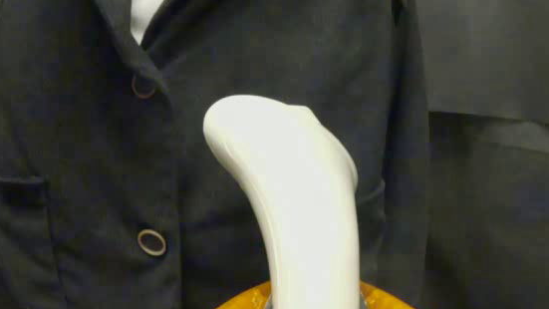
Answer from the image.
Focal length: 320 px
Operator: Let me check the distance from the garment steamer located at [299, 230] to the black jacket located at [213, 91]. [inches]
Robot: Approx. 5.2 inches.
Operator: Distance from point [162, 199] to point [445, 82] in inches?
Robot: Approx. 19.1 inches.
Operator: depth of point [162, 199]
[inches]
Robot: Approx. 8.1 inches.
Operator: In this picture, how far from the camera is the black jacket located at [213, 91] in inches?
Robot: Approx. 8.3 inches.
Operator: does the camera sit more than 3 inches from the garment steamer located at [299, 230]
Reply YES or NO.
Robot: YES.
Operator: Can you tell how far point [445, 82] is from the camera in inches?
Robot: Approx. 18.7 inches.
